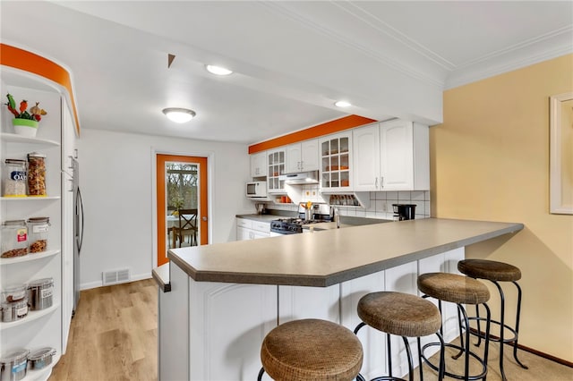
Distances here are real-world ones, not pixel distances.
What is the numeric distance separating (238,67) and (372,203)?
2633mm

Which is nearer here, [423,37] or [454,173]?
[423,37]

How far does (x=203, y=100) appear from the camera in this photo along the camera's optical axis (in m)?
2.83

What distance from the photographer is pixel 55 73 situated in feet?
6.40

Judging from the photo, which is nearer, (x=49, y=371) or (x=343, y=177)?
(x=49, y=371)

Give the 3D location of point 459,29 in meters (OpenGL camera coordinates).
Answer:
(1.15, 1.07, -1.85)

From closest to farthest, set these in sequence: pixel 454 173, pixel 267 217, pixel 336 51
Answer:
1. pixel 336 51
2. pixel 454 173
3. pixel 267 217

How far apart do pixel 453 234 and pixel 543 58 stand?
1576 millimetres

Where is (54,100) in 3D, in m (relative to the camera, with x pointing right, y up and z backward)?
(-1.75, 0.68, -2.08)

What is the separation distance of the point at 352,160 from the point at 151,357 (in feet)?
9.16

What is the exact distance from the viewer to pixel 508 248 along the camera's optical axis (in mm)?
2354

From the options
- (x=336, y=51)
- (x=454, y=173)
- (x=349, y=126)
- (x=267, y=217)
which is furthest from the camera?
(x=267, y=217)

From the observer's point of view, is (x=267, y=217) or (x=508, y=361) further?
(x=267, y=217)

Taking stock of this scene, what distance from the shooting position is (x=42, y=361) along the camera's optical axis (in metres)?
1.95

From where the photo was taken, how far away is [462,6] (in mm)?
1608

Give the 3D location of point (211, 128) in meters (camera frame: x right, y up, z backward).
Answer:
(-1.09, 0.91, -4.04)

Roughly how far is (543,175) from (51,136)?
3.76 m

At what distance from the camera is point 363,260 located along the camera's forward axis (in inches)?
49.6

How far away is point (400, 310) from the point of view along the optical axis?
4.43 ft

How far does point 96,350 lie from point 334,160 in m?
3.13

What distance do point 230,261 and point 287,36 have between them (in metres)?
1.27

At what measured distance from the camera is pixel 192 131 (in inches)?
164

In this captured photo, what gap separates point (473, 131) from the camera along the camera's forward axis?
2.53 m
